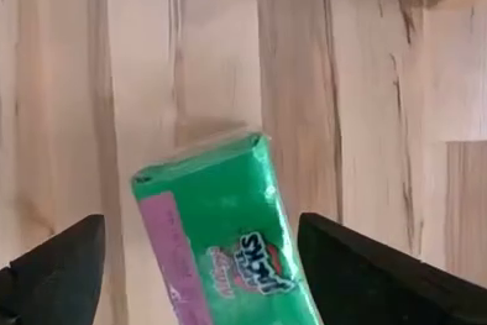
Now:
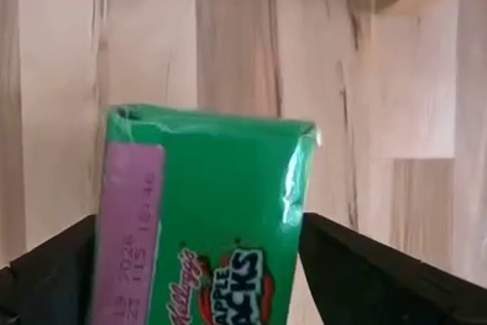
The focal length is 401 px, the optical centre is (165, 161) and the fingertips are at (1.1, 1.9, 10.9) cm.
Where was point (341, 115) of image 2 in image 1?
[395, 103]
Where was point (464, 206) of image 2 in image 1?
out of view
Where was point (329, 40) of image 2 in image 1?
[382, 35]
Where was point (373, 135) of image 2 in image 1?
[426, 120]
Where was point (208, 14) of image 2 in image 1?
[268, 20]
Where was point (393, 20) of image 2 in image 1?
[446, 13]
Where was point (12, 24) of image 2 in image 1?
[104, 42]
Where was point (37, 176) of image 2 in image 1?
[128, 165]
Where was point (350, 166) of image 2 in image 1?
[403, 149]
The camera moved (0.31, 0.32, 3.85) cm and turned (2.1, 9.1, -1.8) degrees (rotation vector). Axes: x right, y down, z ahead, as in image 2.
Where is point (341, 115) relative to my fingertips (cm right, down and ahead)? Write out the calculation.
In image 1: (395, 103)
Lens distortion: small
With the camera's turn undone = (395, 103) rotated by (-2.1, -9.1, 1.8) degrees = (317, 127)
Shift in x = 317 - 341 = -24 px
Pixels from centre = 317 - 165 = 152 px
Depth = (focal length * move right - pixels from centre * move ahead) / shift = (401 * 0.31 - 152 * 3.85) / (-24) = (124.31 - 585.2) / (-24) = -460.89 / (-24) = 19.2 cm
Right of the camera = (x - centre x) * depth / focal length = (341 - 165) * 19.2 / 401 = 8.4 cm
Down from the camera = (y - centre y) * depth / focal length = (115 - 161) * 19.2 / 401 = -2.2 cm
From the fingertips = (right, down, depth) - fingertips = (8.4, -2.2, 19.2) - (1.1, 1.9, 10.9) = (7.3, -4.1, 8.3) cm
Between the fingers? no
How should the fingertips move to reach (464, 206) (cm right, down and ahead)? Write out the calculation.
In image 1: out of view, so can't triangulate
Estimated depth: about 20.2 cm
Right of the camera = (x - centre x) * depth / focal length = (464 - 165) * 20.2 / 401 = 15.1 cm
Down from the camera = (y - centre y) * depth / focal length = (206 - 161) * 20.2 / 401 = 2.3 cm
From the fingertips = (right, down, depth) - fingertips = (15.1, 2.3, 20.2) - (1.1, 1.9, 10.9) = (14.0, 0.4, 9.3) cm
Between the fingers? no
